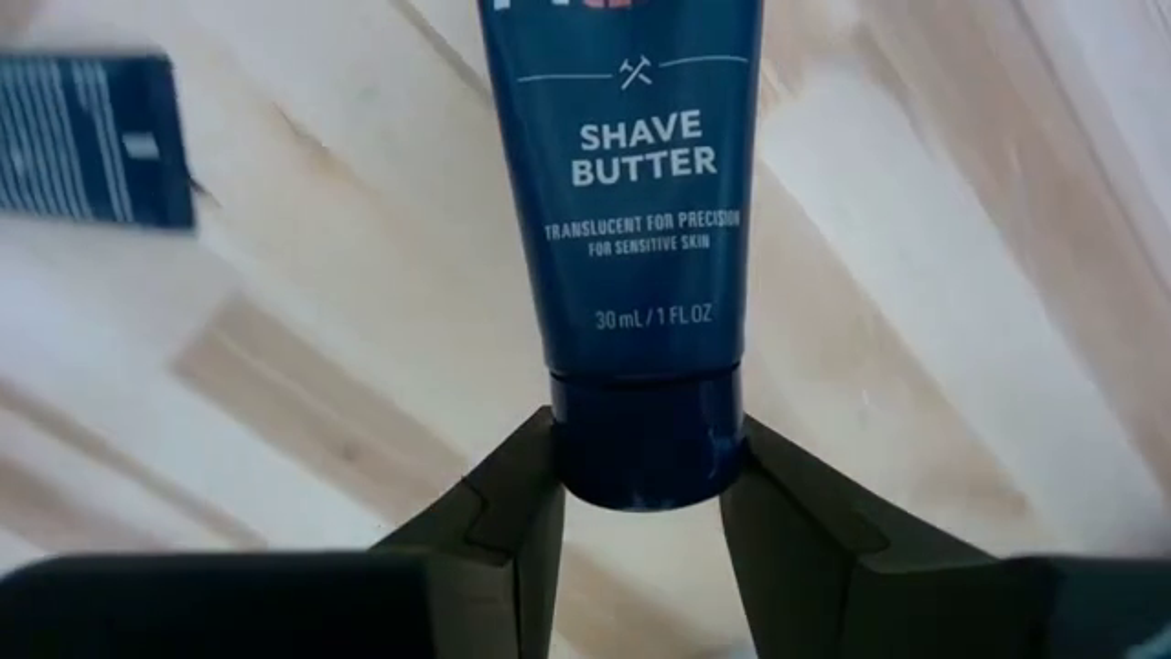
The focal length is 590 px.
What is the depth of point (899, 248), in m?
0.192
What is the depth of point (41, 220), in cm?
16.6
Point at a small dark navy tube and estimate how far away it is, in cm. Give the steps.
Location: (92, 136)
Opposite edges: (97, 55), (97, 220)
Apparent size = 220 - 55 = 165 px
Real size ≈ 4.2 cm
Distance = focal length · real size / apparent size = 590 · 4.2 / 165 = 15.0 cm
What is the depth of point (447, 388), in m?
0.198
